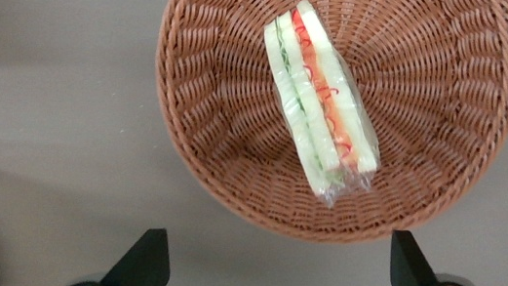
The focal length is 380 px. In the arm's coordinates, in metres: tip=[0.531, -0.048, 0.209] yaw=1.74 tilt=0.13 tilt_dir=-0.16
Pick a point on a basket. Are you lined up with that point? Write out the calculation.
Basket: at (412, 1)
Going straight down, the gripper lands at: (297, 151)
Offset right in the image ≈ 0.093 m
Offset up in the image ≈ 0.097 m
Image right, in the arm's axes = (cos(yaw), sin(yaw)) = (cos(1.74), sin(1.74)) = (-0.168, 0.986)
Image up, in the arm's axes = (-sin(yaw), cos(yaw)) = (-0.986, -0.168)
Move = offset right × image right + offset up × image up = 0.093 × (-0.168, 0.986) + 0.097 × (-0.986, -0.168) = (-0.111, 0.075) m
Target = tip + move = (0.531, -0.048) + (-0.111, 0.075) = (0.420, 0.027) m
Length of the move = √((-0.111)² + 0.075²) = 0.134 m
Lined up (within 0.02 m)? 0.134 ≥ 0.02, so no
